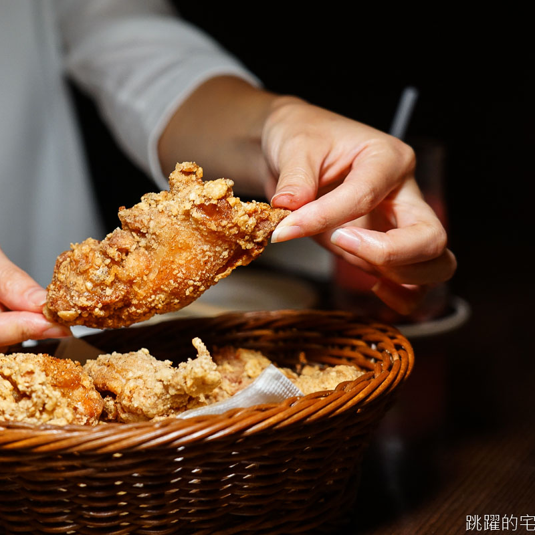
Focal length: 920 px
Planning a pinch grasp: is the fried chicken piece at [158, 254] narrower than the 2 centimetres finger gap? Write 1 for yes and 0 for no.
0
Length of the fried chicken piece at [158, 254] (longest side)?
11.1 centimetres
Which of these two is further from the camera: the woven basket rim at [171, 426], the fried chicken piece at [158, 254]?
The fried chicken piece
